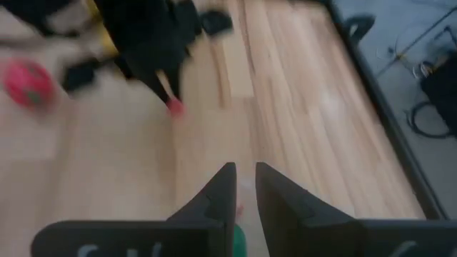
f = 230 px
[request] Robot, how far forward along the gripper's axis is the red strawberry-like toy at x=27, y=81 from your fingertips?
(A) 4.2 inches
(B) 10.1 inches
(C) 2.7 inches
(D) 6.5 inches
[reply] (D) 6.5 inches
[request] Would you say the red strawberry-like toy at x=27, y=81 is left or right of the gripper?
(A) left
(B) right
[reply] (A) left
